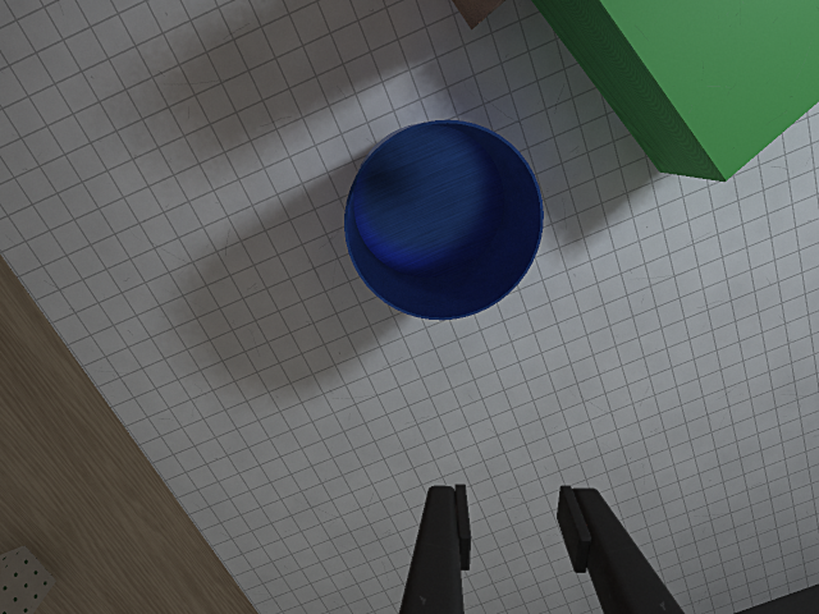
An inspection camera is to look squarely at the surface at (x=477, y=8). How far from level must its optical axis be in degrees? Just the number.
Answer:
0
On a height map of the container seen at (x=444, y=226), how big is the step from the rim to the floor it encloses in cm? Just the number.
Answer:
10
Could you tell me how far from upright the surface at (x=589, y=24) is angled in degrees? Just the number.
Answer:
0
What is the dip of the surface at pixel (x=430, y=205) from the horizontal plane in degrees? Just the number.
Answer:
0
